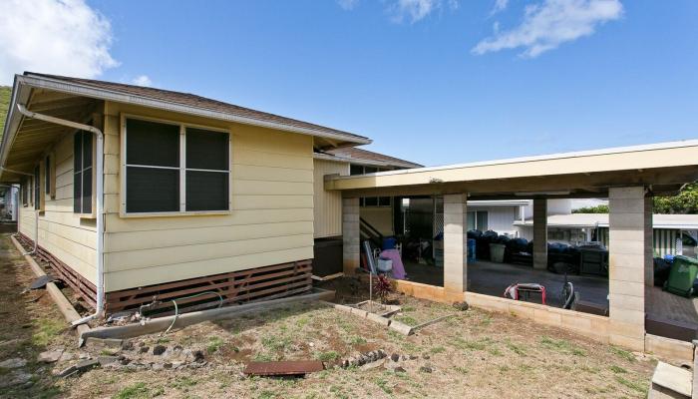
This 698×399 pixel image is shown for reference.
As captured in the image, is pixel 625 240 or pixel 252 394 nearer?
pixel 252 394

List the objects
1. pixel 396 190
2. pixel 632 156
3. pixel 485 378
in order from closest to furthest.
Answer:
1. pixel 485 378
2. pixel 632 156
3. pixel 396 190

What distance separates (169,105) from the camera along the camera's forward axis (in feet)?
15.2

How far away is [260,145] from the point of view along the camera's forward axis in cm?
628

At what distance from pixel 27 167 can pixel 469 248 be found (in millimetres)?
16422

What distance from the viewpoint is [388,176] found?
8.10m

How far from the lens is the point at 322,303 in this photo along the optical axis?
6.58 meters

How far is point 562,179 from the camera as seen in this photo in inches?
243

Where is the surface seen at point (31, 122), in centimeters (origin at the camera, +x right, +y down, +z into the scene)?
(-528, -128, 532)

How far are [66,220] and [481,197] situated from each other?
13.9m

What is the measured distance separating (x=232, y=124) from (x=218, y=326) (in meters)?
3.46

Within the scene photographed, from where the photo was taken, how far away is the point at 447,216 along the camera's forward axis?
747cm

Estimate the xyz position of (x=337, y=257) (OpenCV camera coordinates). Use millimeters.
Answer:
(-356, 1813, 9945)

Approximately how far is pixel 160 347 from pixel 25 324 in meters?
2.57

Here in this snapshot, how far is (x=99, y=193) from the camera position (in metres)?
4.39

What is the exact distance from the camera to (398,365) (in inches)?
159

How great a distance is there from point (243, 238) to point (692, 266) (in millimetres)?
11574

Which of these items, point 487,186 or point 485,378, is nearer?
point 485,378

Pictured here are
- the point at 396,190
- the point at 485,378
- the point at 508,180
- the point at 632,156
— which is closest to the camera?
the point at 485,378

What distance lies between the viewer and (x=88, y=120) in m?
5.11

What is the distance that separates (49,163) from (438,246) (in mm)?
12330

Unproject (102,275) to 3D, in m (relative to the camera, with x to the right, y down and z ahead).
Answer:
(-3.45, 1.07, 4.47)

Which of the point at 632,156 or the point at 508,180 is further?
the point at 508,180
